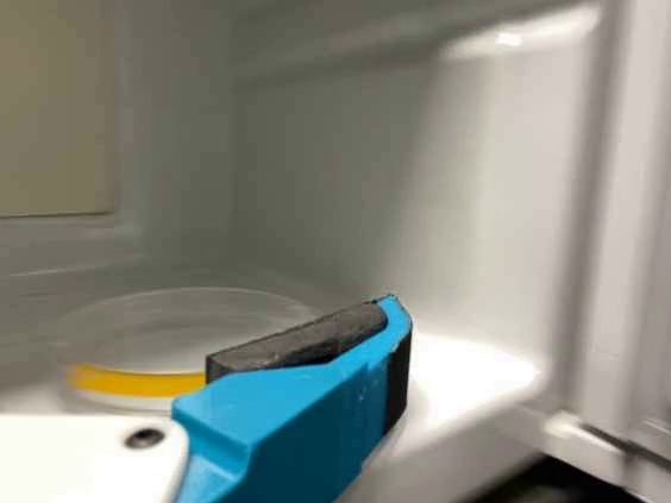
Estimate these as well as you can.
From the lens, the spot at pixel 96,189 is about 0.314 m away.
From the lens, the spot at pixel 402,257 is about 0.246 m away.
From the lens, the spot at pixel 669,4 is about 0.160 m away.
